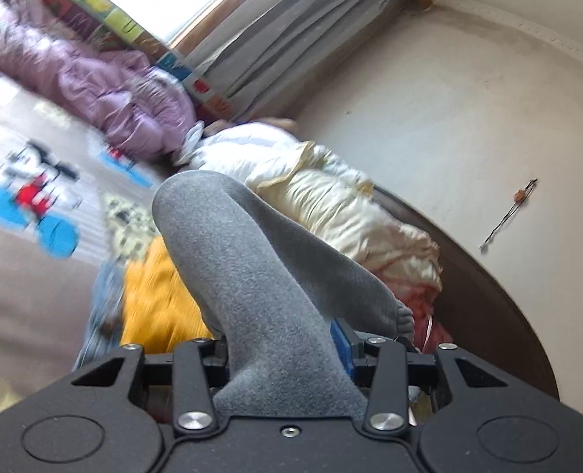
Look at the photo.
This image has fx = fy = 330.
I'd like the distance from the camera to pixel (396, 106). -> 59.2 inches
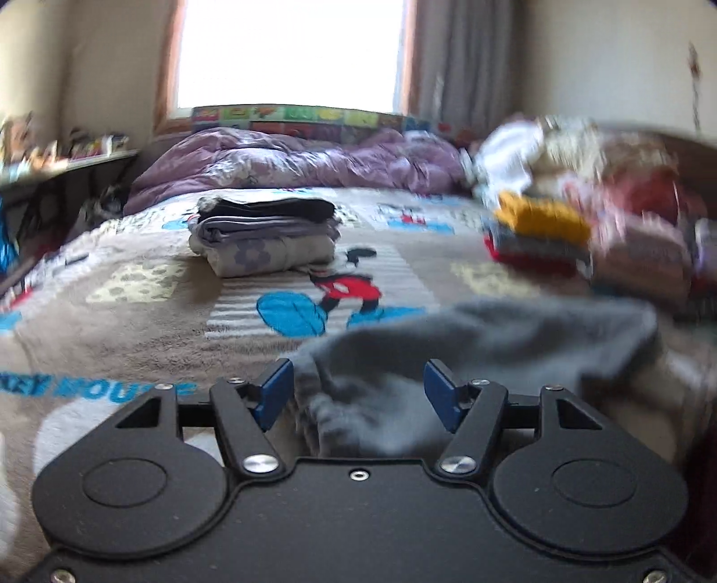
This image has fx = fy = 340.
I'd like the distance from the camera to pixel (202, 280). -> 18.0 inches
